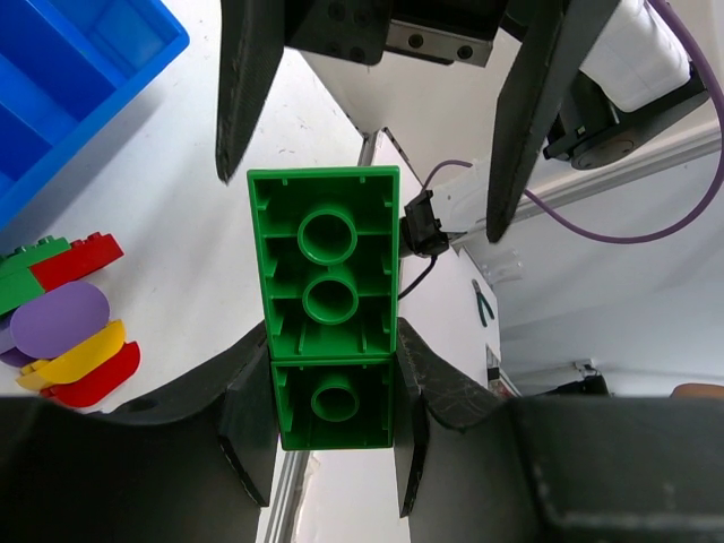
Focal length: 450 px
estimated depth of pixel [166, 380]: 36.7cm
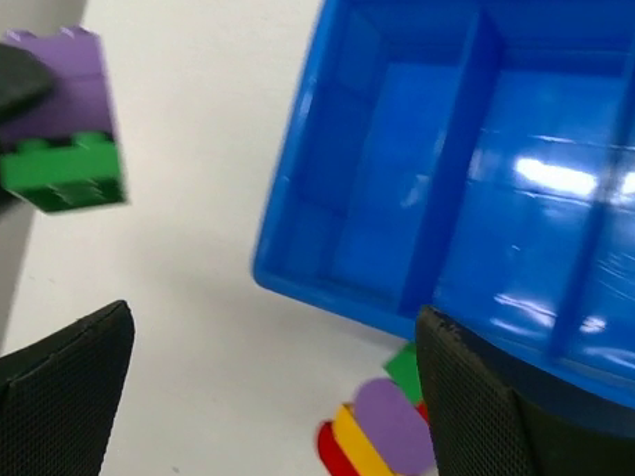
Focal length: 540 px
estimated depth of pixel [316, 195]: 36.5cm
